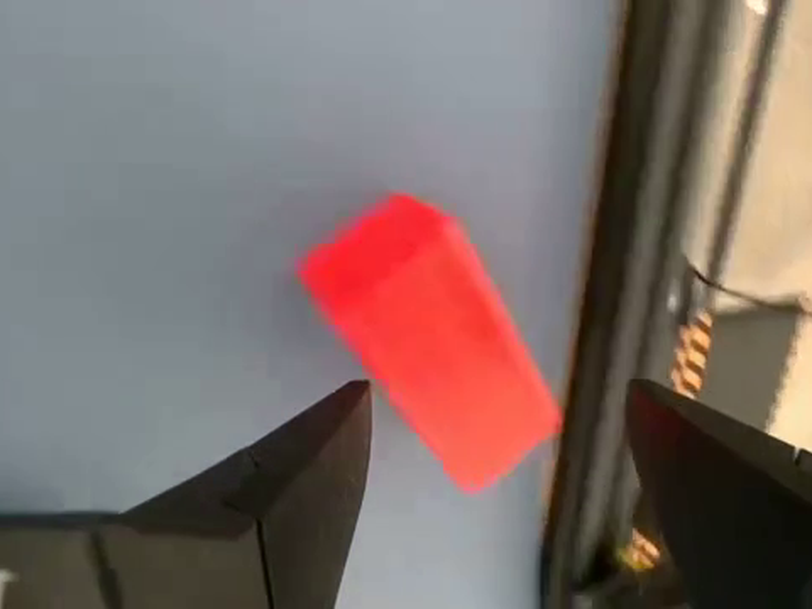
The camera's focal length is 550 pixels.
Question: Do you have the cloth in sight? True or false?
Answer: False

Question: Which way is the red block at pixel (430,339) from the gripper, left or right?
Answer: left

